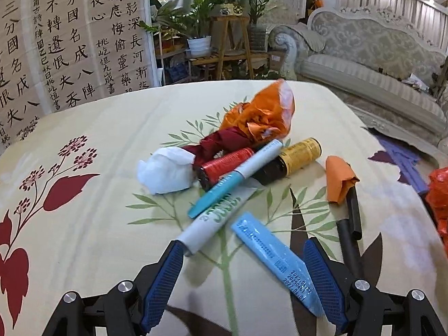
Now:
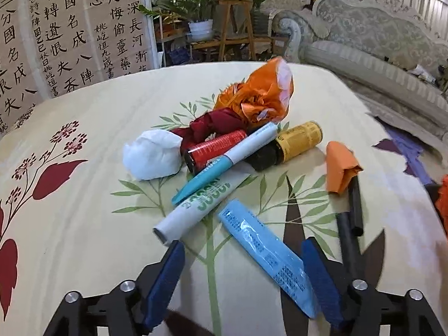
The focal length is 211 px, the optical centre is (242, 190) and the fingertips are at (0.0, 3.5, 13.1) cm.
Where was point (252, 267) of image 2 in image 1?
[264, 272]
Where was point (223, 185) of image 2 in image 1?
[234, 199]
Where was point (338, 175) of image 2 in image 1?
[337, 186]
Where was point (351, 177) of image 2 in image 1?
[349, 188]
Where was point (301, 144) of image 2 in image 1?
[302, 159]
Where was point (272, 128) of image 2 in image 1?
[277, 146]
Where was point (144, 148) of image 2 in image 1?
[160, 164]
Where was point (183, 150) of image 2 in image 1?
[196, 167]
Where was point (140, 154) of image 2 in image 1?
[156, 170]
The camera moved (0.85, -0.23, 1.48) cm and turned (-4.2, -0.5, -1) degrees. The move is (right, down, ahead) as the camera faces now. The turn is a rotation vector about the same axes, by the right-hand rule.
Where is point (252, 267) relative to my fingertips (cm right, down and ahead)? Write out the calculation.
In image 1: (264, 272)
Lens distortion: too large to triangulate
Depth ≈ 12.3 cm
Right of the camera ≈ 0.6 cm
Down from the camera ≈ 4.7 cm
From the fingertips = (right, down, depth) − fingertips = (0.6, 4.7, 12.3) − (0.0, 3.5, 13.1) = (0.6, 1.2, -0.8) cm
Is that point where the fingertips would close? yes
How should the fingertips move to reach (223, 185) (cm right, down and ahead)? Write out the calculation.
In image 1: (234, 199)
Lens distortion: small
Without the rotation = (234, 199) rotated by (4.2, 0.5, 1) degrees = (236, 183)
Parallax in x = 236 − 223 = 13 px
Pixels from centre = 236 − 242 = -6 px
Depth = (focal length × move right − pixels from centre × move ahead) ÷ parallax = (211 × 0.85 − (-6) × 1.48) ÷ 13 = (179.35 − (-8.88)) ÷ 13 = 188.23 ÷ 13 = 14.5 cm
Right of the camera = (x − centre x) × depth ÷ focal length = (223 − 242) × 14.5 ÷ 211 = -1.3 cm
Down from the camera = (y − centre y) × depth ÷ focal length = (185 − 190) × 14.5 ÷ 211 = -0.3 cm
From the fingertips = (right, down, depth) − fingertips = (-1.3, -0.3, 14.5) − (0.0, 3.5, 13.1) = (-1.3, -3.8, 1.4) cm
Is that point where the fingertips would close? no
